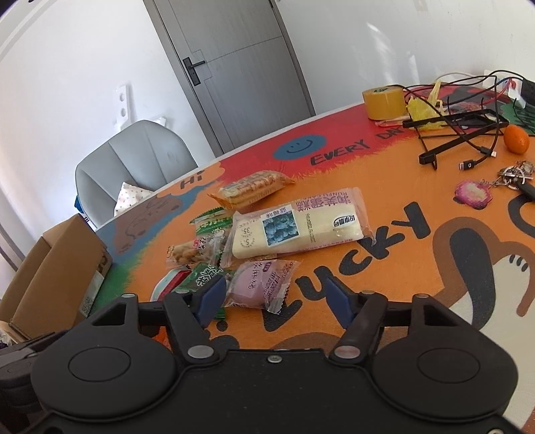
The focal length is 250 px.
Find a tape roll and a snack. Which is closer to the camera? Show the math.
Tape roll: at (385, 103), depth ≈ 36.9 cm
Snack: at (247, 190), depth ≈ 28.0 cm
Compare the depths: 28.0 < 36.9
Closer to the camera: snack
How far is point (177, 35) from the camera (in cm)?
130.2
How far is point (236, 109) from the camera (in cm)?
171.8
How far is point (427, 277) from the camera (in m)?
0.157
